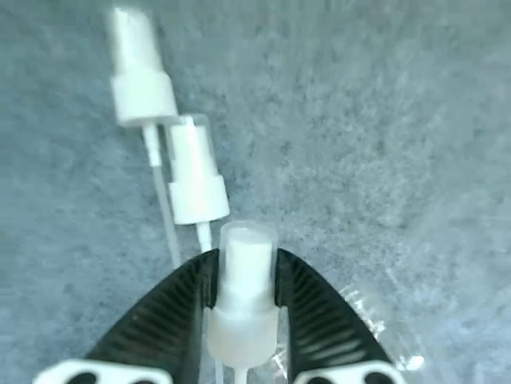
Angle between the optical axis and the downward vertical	11 deg
